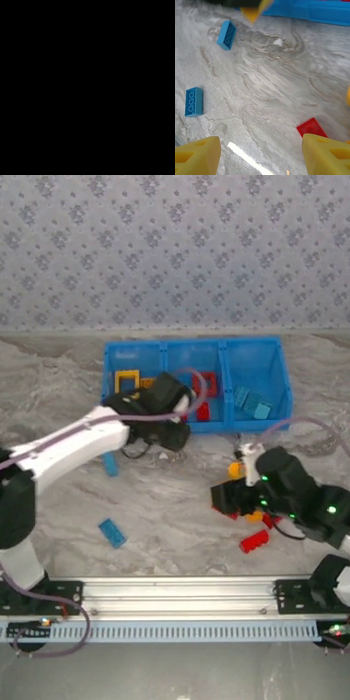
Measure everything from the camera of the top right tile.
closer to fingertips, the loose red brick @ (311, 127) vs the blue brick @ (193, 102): The loose red brick.
